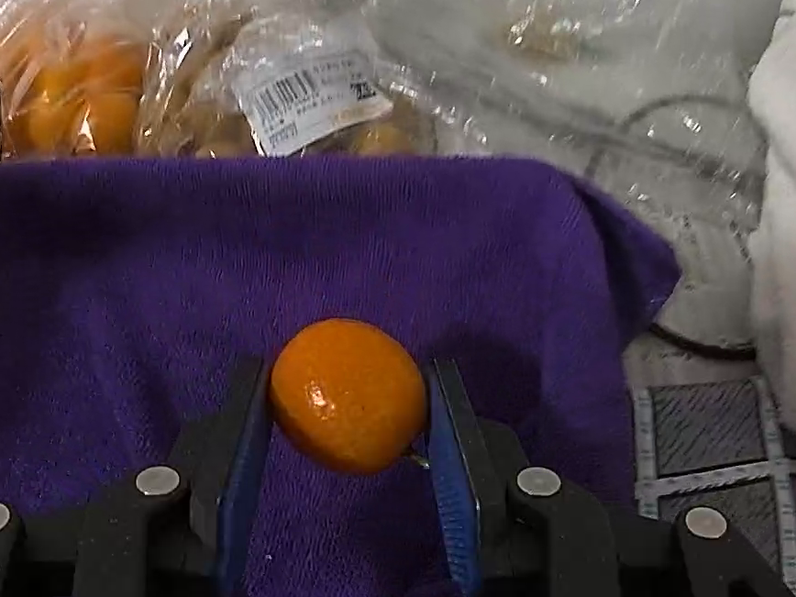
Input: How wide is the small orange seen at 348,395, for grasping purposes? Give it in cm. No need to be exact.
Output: 3
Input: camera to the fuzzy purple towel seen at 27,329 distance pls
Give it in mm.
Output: 177
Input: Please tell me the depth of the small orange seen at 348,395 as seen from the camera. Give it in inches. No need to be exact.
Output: 4
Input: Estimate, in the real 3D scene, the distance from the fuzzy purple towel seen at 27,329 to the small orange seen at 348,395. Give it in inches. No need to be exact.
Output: 5
